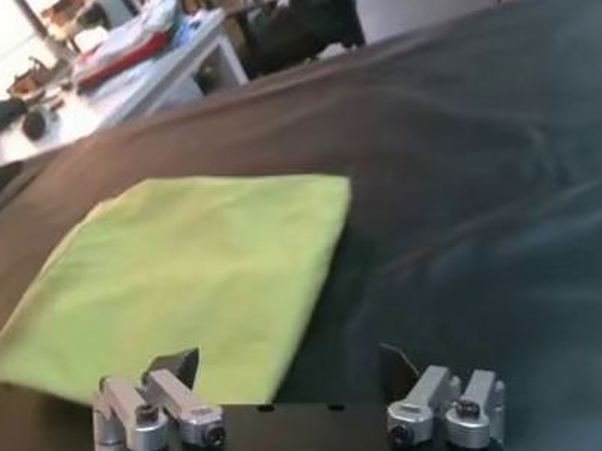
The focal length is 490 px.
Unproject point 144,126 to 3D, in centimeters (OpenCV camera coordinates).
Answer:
(-23.6, -14.8, 72.1)

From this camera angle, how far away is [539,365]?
0.21m

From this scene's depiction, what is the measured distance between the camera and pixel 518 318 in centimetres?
23.1

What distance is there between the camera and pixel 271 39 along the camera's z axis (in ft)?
6.28

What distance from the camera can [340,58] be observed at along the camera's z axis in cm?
57.5

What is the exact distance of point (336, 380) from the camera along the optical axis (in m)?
0.25

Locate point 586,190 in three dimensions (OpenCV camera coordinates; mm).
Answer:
(153, -19, 273)

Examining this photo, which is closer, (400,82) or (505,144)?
(505,144)

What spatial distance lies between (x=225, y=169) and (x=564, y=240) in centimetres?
32.2

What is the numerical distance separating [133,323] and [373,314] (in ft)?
0.51

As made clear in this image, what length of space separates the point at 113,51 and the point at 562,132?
1042 millimetres

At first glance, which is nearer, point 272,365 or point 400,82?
point 272,365

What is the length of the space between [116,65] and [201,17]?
262 mm

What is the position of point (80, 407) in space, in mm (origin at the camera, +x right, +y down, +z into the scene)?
(-147, 121, 309)

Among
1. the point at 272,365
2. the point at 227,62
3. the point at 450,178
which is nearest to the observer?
the point at 272,365

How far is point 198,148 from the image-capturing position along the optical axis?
1.841 feet

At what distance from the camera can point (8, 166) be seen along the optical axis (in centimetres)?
95.0

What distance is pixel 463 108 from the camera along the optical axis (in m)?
0.38

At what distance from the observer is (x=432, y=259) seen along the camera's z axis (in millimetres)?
281

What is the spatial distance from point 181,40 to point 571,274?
1.06m

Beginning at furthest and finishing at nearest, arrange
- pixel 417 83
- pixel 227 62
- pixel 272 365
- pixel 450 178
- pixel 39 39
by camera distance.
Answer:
pixel 39 39 > pixel 227 62 > pixel 417 83 > pixel 450 178 > pixel 272 365
